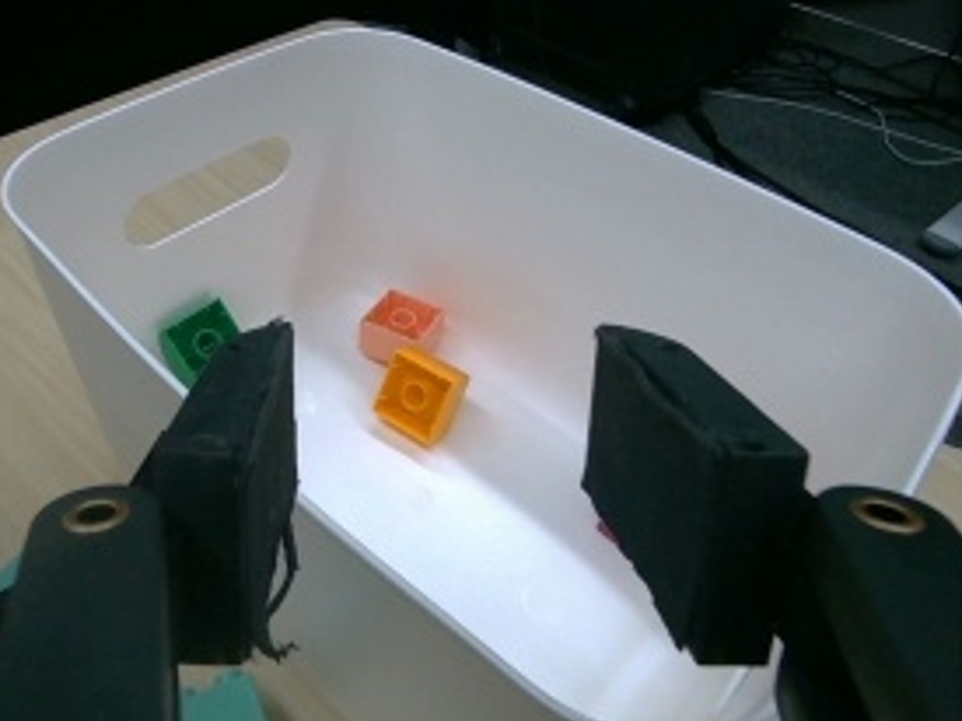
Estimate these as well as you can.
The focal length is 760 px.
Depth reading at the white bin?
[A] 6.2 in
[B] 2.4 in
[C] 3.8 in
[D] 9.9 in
[D] 9.9 in
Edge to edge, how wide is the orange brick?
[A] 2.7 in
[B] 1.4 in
[B] 1.4 in
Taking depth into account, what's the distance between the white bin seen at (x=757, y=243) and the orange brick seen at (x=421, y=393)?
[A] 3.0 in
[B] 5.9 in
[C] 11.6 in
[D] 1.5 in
[B] 5.9 in
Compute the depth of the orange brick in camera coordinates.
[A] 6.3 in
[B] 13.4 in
[B] 13.4 in
